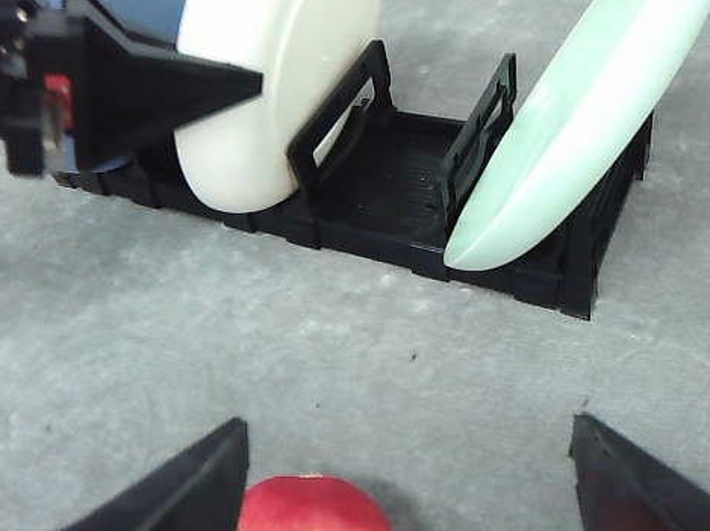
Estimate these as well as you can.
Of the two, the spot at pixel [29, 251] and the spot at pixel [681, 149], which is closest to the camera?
The spot at pixel [681, 149] is closer.
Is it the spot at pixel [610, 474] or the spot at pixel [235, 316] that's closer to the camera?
The spot at pixel [610, 474] is in front.
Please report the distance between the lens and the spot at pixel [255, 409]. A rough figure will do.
It's 36 centimeters away.
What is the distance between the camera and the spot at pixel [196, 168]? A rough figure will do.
Depth: 35 centimeters.
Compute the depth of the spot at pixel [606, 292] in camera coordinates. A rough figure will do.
35 centimeters, roughly.
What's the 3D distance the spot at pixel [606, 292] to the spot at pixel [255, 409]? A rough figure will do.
About 19 centimeters apart.
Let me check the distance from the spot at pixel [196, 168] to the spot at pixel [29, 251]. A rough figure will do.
Close to 20 centimeters.
